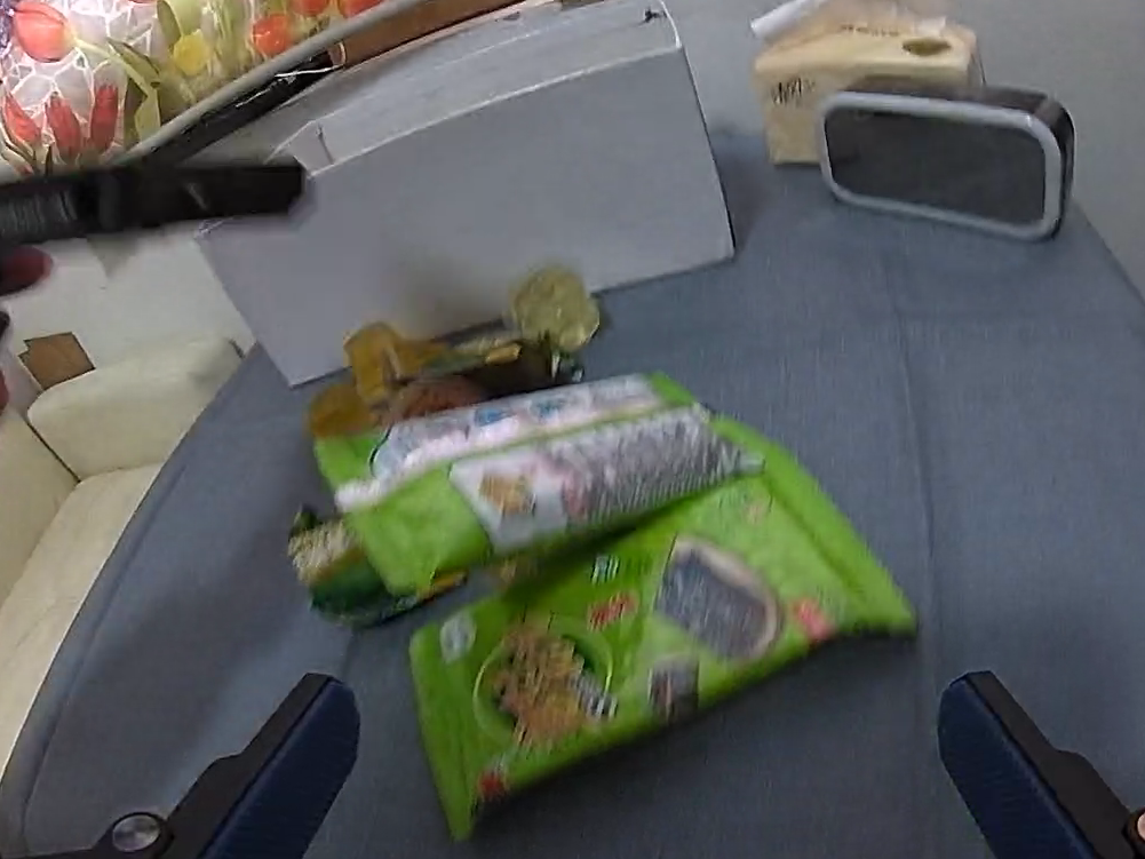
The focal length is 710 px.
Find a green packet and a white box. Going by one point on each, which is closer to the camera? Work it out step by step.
Green packet: at (626, 636), depth ≈ 20.1 cm
White box: at (555, 140), depth ≈ 30.3 cm
Depths: 20.1 < 30.3
Closer: green packet
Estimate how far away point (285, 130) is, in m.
0.622
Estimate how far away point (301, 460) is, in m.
0.342
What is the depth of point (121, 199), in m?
0.109
